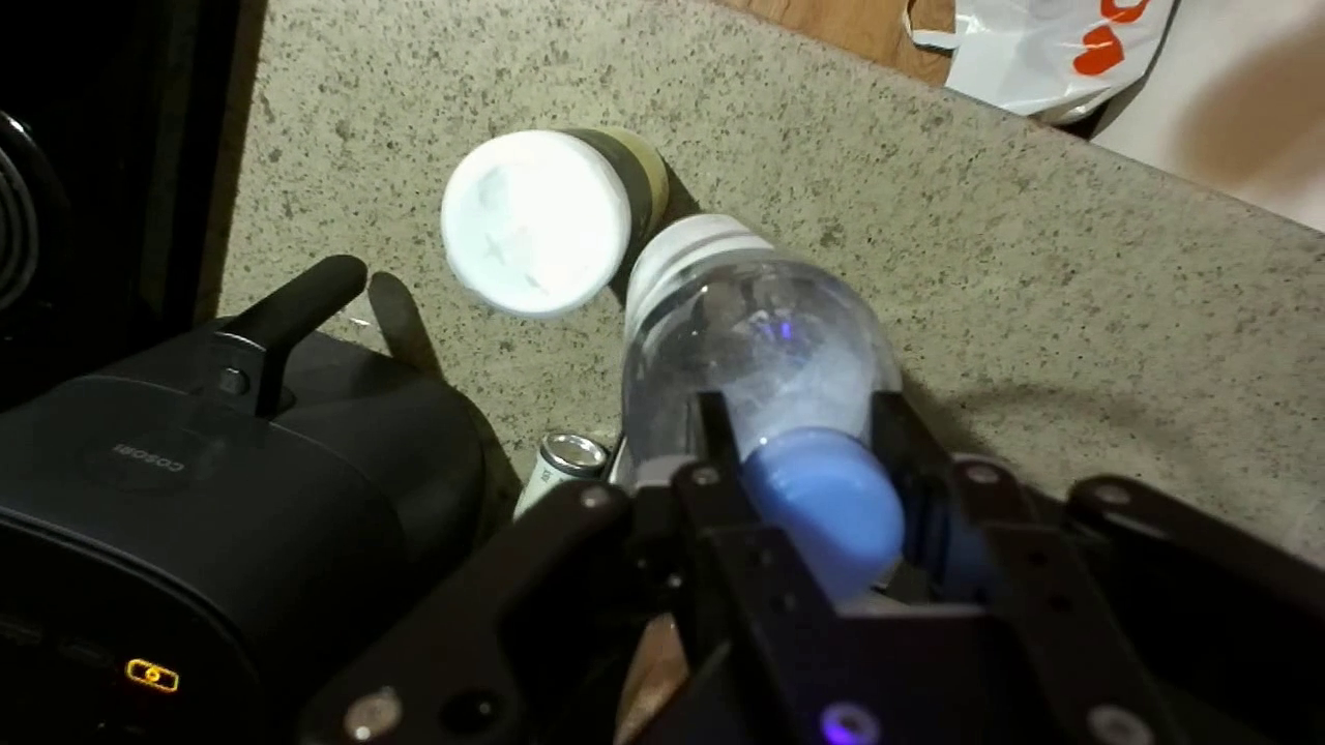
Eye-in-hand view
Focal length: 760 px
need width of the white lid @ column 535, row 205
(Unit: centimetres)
Probably around 8.3 cm.
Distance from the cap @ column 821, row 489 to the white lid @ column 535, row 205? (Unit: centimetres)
About 23.6 cm, straight-line.
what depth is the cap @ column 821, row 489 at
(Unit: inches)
That's 5.6 in.
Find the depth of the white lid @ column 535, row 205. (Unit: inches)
The camera is 13.3 in from the white lid @ column 535, row 205.
